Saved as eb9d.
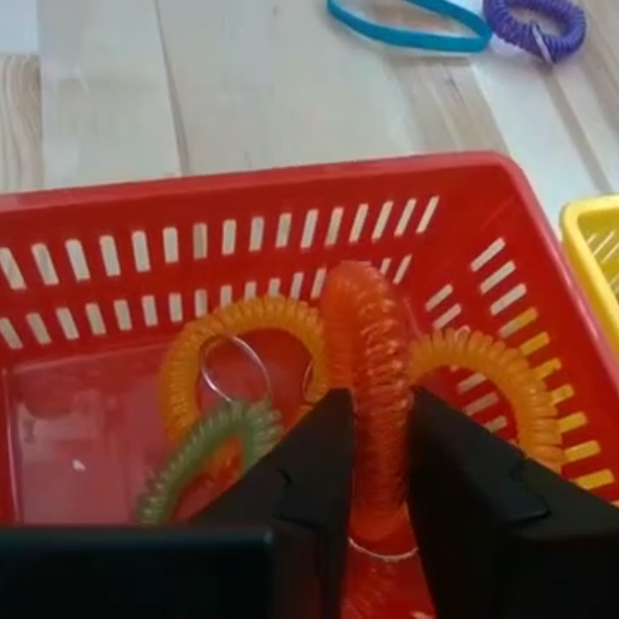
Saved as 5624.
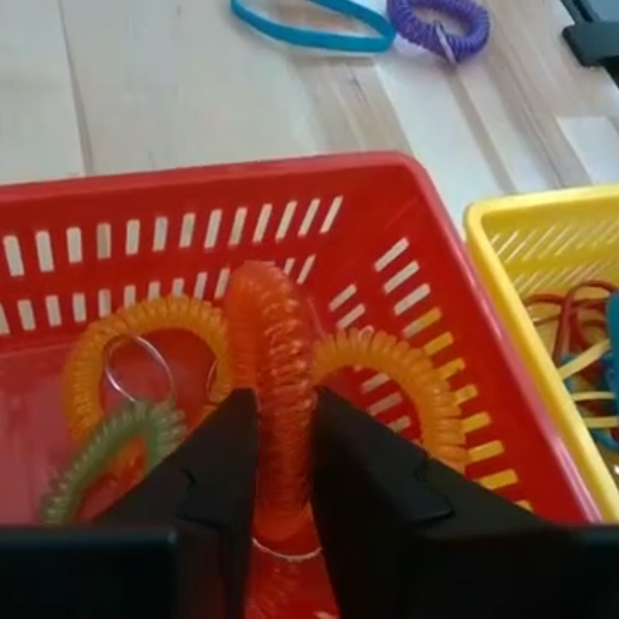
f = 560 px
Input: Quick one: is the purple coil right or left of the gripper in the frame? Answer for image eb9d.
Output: Right
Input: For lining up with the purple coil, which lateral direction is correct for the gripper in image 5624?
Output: Right
